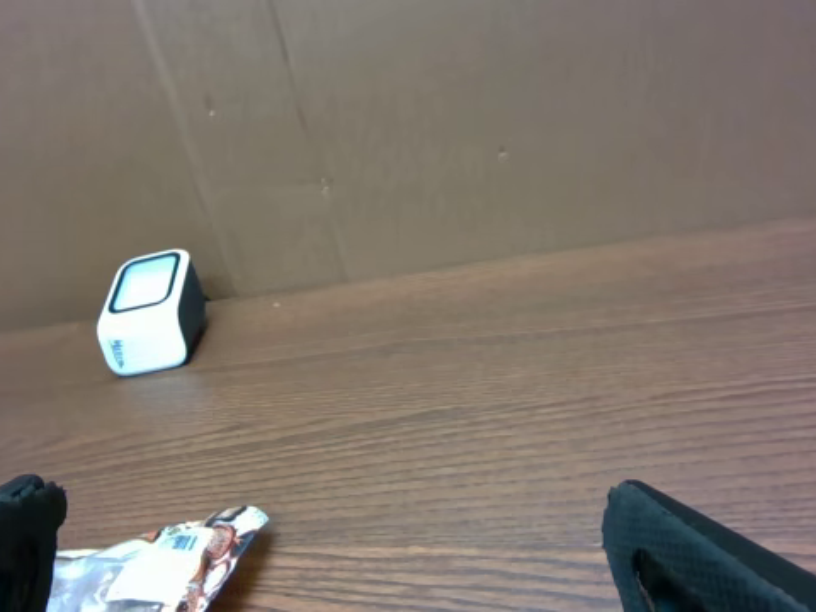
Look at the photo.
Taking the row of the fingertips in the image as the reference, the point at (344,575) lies below it.
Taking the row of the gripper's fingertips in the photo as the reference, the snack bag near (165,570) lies below it.
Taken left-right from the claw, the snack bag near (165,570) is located 9.4 cm to the left.
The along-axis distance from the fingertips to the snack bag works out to 13.1 cm.
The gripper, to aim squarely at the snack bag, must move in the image down.
